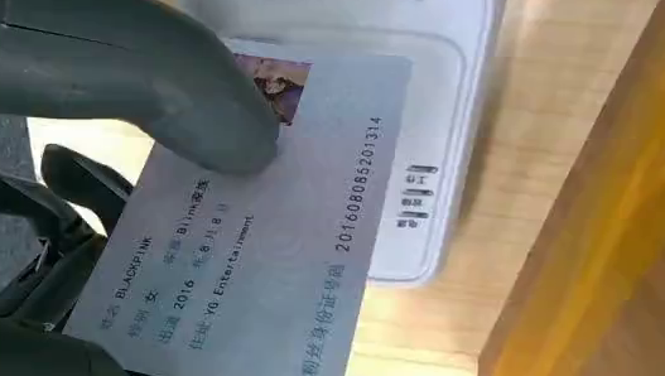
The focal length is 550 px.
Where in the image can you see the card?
[259,240]

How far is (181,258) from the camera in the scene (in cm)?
11.6

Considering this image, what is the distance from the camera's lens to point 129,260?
116 millimetres

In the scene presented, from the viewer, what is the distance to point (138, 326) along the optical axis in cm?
10.9

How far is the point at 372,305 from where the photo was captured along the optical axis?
0.975ft

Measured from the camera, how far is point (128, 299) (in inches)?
4.38
